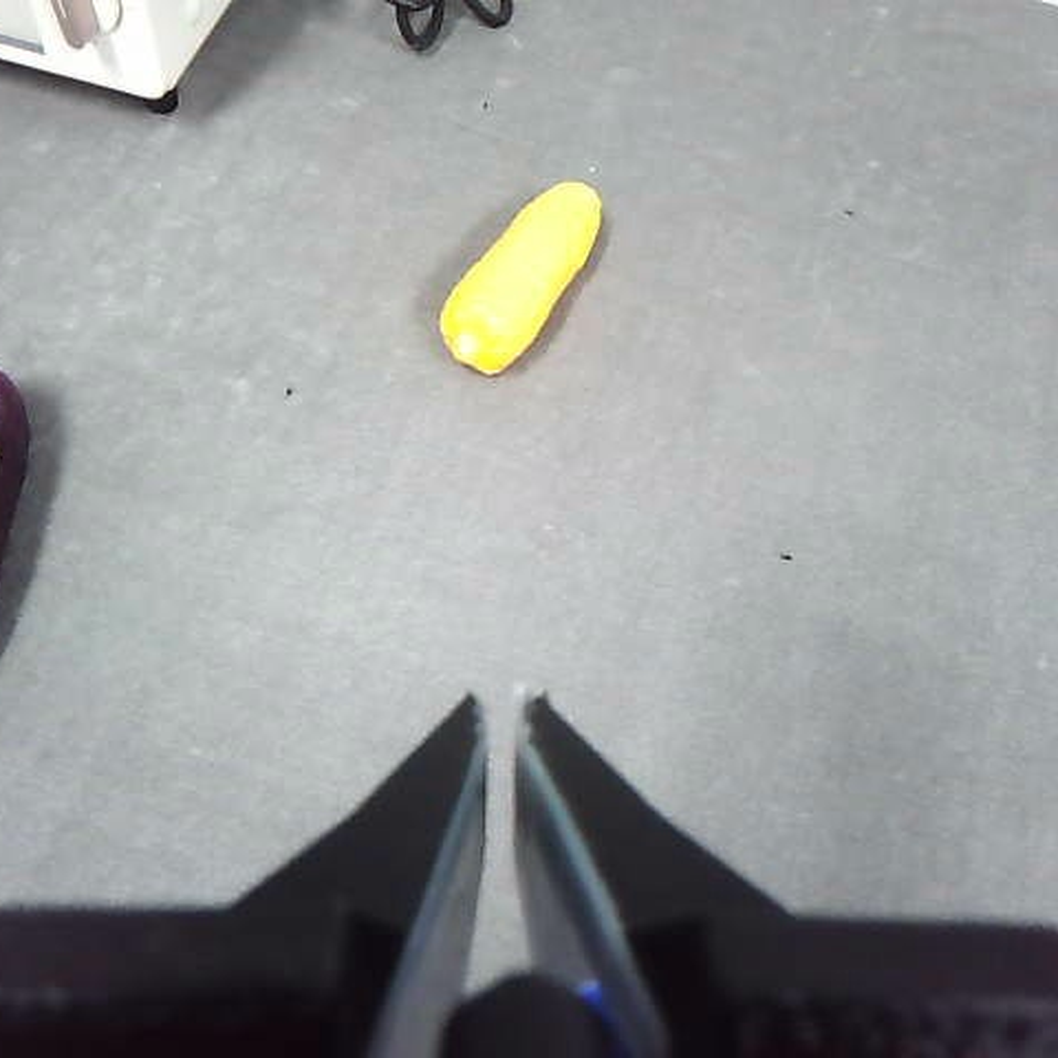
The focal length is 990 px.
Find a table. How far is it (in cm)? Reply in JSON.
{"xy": [891, 439], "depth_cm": 50.9}
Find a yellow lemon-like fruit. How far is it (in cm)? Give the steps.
Location: (525, 278)
Edges: (490, 247), (559, 302)
Span in pixels = √((559 - 490)² + (302 - 247)²) = 88 px
Physical span ≈ 4.3 cm
Depth = focal length × physical span / span in pixels = 990 × 4.3 / 88 = 48.4 cm
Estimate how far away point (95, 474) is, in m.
0.438
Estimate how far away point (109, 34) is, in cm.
48.5
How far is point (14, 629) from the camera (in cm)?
39.9
